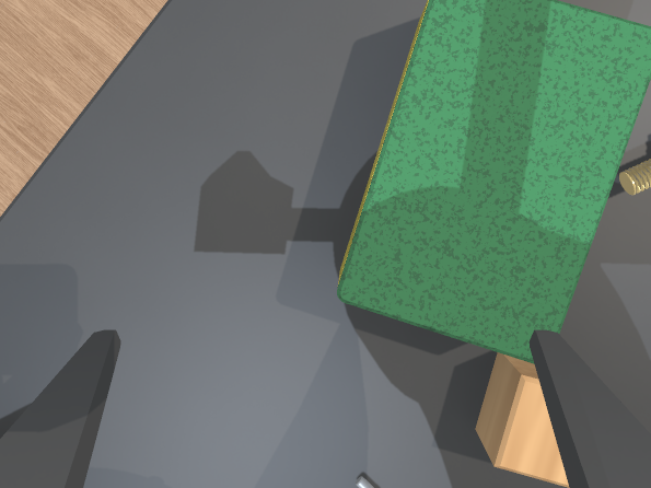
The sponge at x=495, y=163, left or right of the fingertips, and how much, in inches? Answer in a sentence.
The TCP must translate sideways to align with the sponge at x=495, y=163, by 1.7 in right.

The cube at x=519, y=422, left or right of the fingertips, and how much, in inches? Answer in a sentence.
The TCP must translate sideways to align with the cube at x=519, y=422, by 2.2 in right.

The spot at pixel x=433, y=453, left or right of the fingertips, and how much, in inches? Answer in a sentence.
The TCP must translate sideways to align with the spot at pixel x=433, y=453, by 1.6 in right.

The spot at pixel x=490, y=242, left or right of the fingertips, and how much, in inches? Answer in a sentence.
The TCP must translate sideways to align with the spot at pixel x=490, y=242, by 1.7 in right.

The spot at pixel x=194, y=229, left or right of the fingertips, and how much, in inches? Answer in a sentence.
The TCP must translate sideways to align with the spot at pixel x=194, y=229, by 1.6 in left.

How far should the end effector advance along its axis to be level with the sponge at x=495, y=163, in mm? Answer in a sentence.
Looking down the gripper's axis, the fingertips are behind the sponge at x=495, y=163 by 48 mm.

